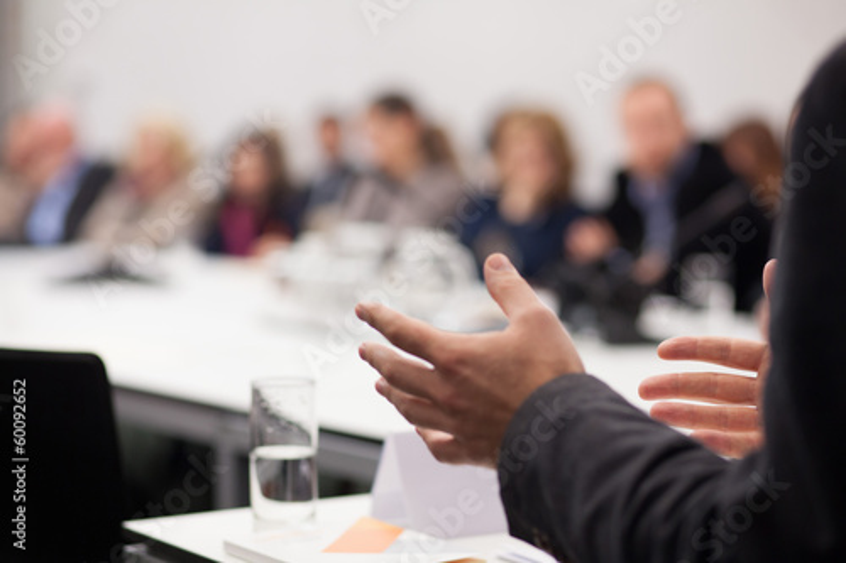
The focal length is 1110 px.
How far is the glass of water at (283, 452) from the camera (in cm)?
106.8
